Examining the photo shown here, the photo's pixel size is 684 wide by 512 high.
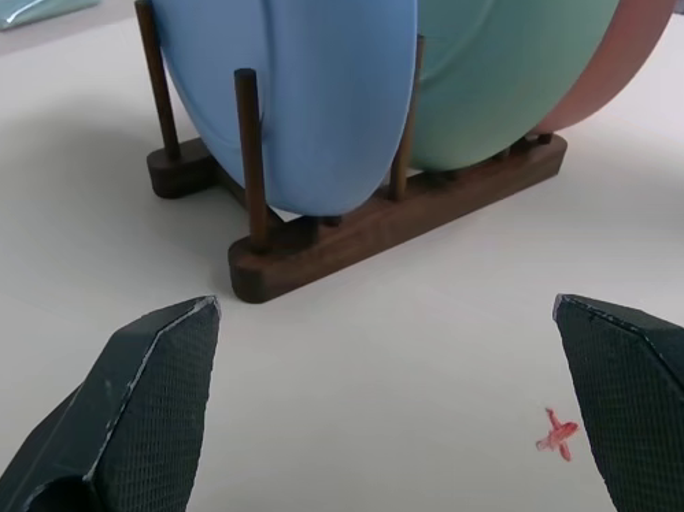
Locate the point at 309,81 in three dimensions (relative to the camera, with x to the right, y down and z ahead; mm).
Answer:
(-10, -54, 169)

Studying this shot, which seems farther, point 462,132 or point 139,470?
point 462,132

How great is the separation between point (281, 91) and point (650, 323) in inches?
5.35

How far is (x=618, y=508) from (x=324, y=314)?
0.513ft

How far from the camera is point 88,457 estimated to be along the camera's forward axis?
0.186 feet

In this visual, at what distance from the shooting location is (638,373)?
7.5 centimetres

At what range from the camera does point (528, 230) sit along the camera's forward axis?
0.28 meters

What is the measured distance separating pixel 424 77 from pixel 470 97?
22 mm

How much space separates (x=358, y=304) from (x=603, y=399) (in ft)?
0.50

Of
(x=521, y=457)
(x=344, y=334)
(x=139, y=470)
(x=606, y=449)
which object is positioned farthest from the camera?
(x=344, y=334)

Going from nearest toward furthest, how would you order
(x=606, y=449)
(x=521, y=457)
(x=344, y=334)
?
(x=606, y=449) < (x=521, y=457) < (x=344, y=334)

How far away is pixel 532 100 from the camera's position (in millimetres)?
233

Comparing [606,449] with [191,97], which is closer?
[606,449]

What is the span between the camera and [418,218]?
26.9 centimetres

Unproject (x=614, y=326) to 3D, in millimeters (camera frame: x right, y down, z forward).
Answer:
(41, 11, 81)

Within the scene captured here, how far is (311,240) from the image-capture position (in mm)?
236

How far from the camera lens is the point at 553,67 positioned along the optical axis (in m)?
0.22

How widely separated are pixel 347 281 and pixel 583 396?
158 mm

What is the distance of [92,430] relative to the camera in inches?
2.34

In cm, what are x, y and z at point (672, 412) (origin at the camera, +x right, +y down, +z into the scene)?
(4.2, 2.0, 6.7)

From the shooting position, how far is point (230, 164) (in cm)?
23.9

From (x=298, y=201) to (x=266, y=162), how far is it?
2.0 cm

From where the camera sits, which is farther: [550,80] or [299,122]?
[550,80]
